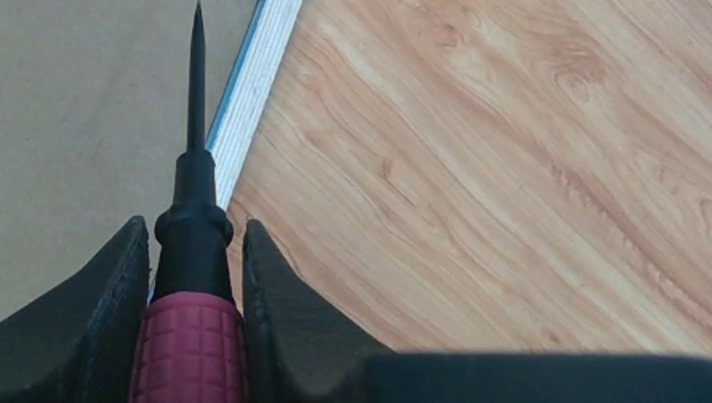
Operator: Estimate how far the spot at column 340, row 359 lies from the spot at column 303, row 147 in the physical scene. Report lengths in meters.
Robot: Measured point to point, the spot at column 303, row 147 and the spot at column 340, row 359 are 0.234 metres apart.
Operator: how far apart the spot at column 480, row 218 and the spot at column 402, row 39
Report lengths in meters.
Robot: distance from the spot at column 480, row 218 to the spot at column 402, row 39 is roughly 0.095 metres
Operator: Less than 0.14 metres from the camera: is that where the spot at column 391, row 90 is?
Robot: nope
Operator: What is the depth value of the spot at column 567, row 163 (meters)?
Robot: The spot at column 567, row 163 lies at roughly 0.379 metres from the camera.
